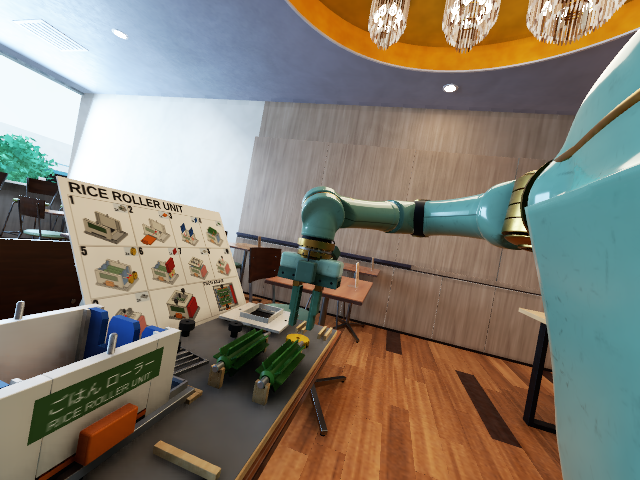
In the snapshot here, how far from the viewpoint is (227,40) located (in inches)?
107.55

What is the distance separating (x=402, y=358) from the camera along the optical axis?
96.72 inches

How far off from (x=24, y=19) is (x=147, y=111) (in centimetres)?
154.4

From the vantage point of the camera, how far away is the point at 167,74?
11.907 ft

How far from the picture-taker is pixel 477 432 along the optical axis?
5.115 feet

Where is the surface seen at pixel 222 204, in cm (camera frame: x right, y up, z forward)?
(-144.6, 52.6, 399.8)

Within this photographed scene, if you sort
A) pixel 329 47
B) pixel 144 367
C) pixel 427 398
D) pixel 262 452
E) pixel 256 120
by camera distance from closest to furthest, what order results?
pixel 144 367
pixel 262 452
pixel 427 398
pixel 329 47
pixel 256 120

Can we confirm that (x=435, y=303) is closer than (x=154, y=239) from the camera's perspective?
No

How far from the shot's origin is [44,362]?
29.6 centimetres

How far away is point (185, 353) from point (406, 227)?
49.7 cm

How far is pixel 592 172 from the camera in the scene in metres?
0.209

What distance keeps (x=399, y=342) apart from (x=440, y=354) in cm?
40.7

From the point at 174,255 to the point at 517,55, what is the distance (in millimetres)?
3196

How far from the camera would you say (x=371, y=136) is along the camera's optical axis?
3.477 m

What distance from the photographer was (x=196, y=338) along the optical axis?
0.514 metres

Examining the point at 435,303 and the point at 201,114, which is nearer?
the point at 435,303

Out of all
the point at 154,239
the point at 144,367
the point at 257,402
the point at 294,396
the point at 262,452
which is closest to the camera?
the point at 144,367

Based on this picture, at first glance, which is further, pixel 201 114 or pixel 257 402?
pixel 201 114

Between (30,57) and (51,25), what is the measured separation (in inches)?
56.33

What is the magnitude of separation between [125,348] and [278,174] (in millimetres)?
3599

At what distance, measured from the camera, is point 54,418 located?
0.657ft

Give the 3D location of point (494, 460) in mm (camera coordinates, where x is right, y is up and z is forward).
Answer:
(877, -1108, 1355)

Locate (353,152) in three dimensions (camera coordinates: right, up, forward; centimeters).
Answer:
(42.7, 111.6, 343.7)
